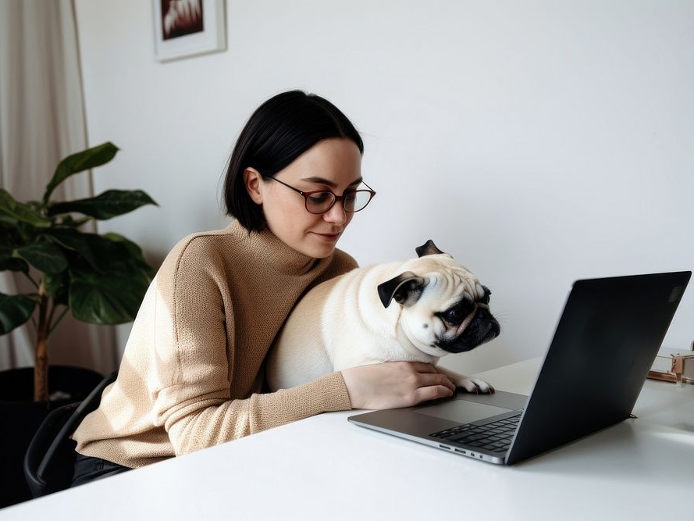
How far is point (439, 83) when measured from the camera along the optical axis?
1.65 metres

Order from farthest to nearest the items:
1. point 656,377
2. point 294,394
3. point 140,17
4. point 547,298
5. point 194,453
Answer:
point 140,17
point 547,298
point 656,377
point 294,394
point 194,453

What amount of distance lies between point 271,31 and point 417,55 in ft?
1.85

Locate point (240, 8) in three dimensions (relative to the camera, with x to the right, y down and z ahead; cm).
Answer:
(-35, -83, 207)

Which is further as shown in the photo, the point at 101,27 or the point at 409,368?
the point at 101,27

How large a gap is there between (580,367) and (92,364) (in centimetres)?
247

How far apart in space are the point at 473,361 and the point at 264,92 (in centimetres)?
108

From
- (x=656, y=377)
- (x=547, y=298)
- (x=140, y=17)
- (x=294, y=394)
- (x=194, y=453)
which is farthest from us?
(x=140, y=17)

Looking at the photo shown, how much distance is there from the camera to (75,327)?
2.79m

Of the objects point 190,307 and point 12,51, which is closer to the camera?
point 190,307

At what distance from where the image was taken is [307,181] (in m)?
1.16

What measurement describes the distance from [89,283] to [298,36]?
1.05 metres

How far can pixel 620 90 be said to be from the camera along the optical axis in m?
1.40

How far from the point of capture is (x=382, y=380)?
39.7 inches

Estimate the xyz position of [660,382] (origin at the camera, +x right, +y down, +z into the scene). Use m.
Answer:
(0.61, 0.24, 1.23)

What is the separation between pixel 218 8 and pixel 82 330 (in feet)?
5.11

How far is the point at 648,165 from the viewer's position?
4.53 feet

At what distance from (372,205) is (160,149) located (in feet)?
3.38

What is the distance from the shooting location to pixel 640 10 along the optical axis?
53.4 inches

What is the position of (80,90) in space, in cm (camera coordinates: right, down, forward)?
(-116, -74, 269)

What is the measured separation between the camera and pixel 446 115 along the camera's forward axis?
64.8 inches

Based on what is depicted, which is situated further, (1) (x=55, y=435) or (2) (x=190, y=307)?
(1) (x=55, y=435)

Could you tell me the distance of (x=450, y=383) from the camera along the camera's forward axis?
1.10m
